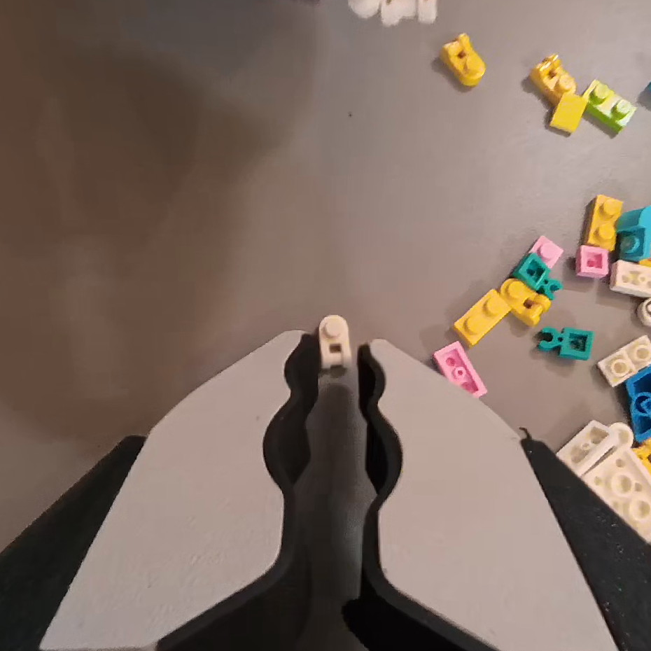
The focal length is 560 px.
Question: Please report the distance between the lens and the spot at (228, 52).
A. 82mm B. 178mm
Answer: B

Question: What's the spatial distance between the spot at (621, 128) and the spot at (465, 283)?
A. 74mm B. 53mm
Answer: A

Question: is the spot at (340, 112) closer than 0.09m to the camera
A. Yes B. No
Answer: B

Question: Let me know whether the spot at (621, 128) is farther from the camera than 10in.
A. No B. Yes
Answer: A

